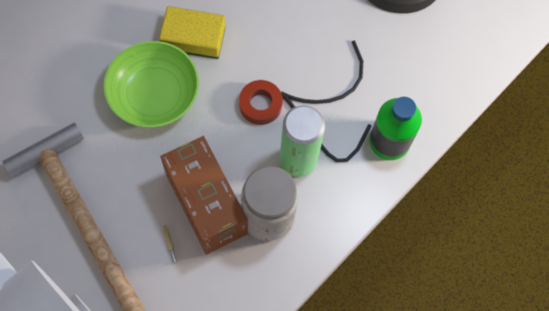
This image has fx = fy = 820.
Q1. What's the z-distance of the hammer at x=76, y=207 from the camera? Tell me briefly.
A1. Estimated at 109.6 centimetres.

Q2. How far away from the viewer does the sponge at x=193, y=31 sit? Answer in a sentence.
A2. That's 118.1 centimetres.

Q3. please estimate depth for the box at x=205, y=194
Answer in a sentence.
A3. It's about 105.5 centimetres away.

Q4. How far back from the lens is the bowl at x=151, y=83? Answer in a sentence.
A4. That's 118.5 centimetres.

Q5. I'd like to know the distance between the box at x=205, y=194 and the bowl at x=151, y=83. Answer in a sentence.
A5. I'd say 22.0 centimetres.

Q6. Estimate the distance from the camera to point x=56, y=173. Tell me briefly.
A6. Roughly 111.2 centimetres from the viewpoint.

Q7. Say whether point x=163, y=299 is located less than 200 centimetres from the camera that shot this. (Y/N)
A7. Y

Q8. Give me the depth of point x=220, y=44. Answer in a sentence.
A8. Point x=220, y=44 sits about 119.5 centimetres away.

